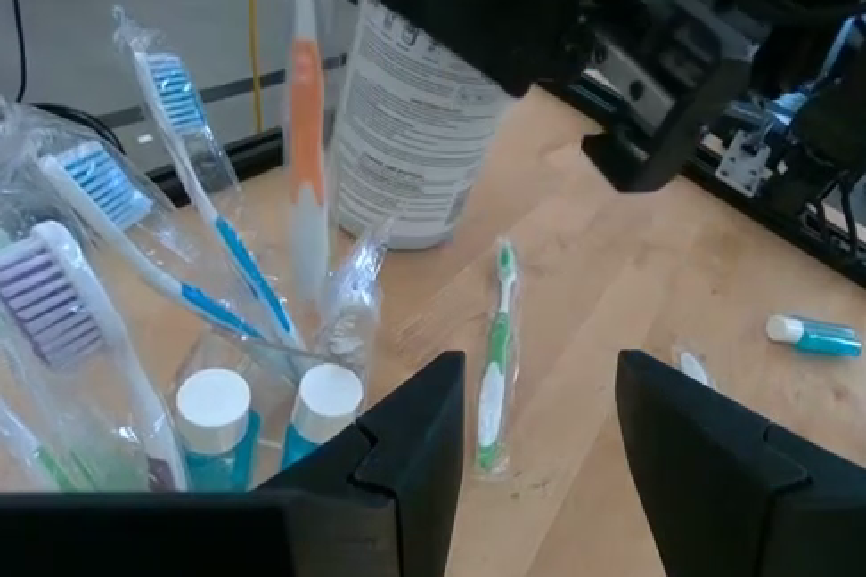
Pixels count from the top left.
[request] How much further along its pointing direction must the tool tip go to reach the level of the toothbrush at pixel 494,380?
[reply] 0.208 meters
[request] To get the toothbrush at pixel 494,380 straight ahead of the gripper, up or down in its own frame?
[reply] down
